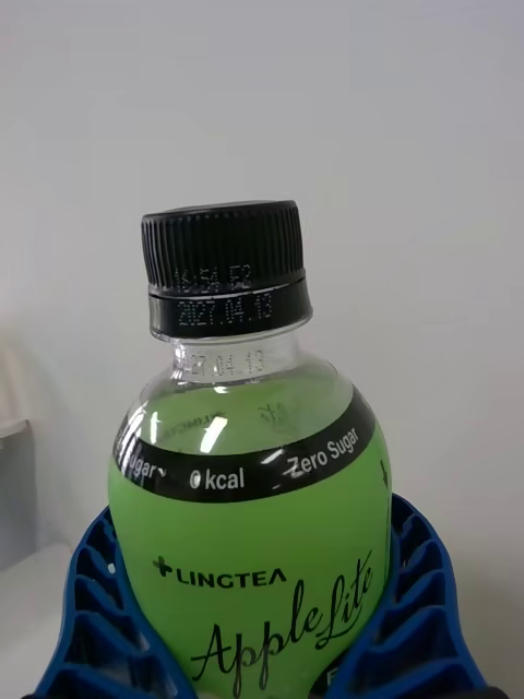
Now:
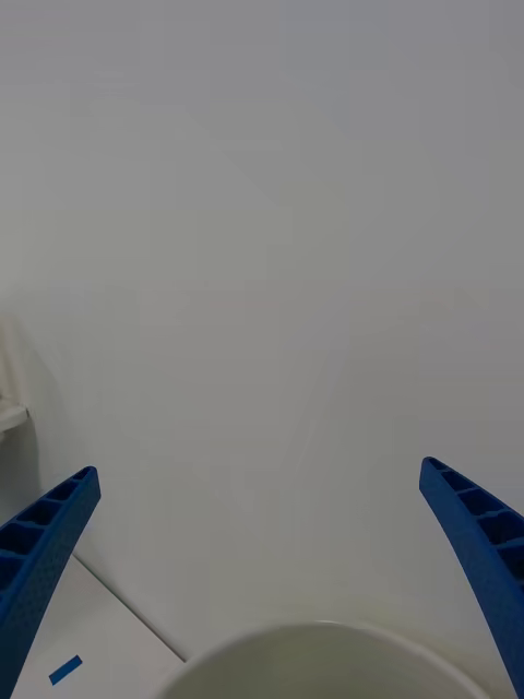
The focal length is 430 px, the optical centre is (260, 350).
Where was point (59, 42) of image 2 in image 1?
[76, 135]
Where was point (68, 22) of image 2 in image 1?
[84, 124]
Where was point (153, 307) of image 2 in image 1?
[148, 314]
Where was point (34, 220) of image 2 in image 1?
[47, 258]
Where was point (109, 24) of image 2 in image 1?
[116, 128]
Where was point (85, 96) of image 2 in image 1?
[96, 171]
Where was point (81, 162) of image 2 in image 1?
[91, 215]
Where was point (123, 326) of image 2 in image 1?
[124, 331]
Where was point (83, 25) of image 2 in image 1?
[96, 127]
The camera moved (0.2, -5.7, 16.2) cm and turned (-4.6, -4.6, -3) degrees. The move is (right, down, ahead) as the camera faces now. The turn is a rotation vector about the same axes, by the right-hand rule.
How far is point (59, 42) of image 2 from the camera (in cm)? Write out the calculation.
Same point in image 1: (76, 135)
Lens distortion: small
Without the rotation = (76, 135) rotated by (4.6, 4.6, 3) degrees = (121, 89)
Disparity in x = 121 - 59 = 62 px
Pixels from centre = 121 - 260 = -139 px
Depth = (focal length * move right - pixels from centre * move ahead) / disparity = (430 * 0.2 - (-139) * 16.2) / 62 = (86 - (-2251.8)) / 62 = 2337.8 / 62 = 37.7 cm
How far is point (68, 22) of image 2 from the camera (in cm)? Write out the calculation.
Same point in image 1: (84, 124)
Lens distortion: small
Without the rotation = (84, 124) rotated by (4.6, 4.6, 3) degrees = (129, 77)
Disparity in x = 129 - 68 = 61 px
Pixels from centre = 129 - 260 = -131 px
Depth = (focal length * move right - pixels from centre * move ahead) / disparity = (430 * 0.2 - (-131) * 16.2) / 61 = (86 - (-2122.2)) / 61 = 2208.2 / 61 = 36.2 cm
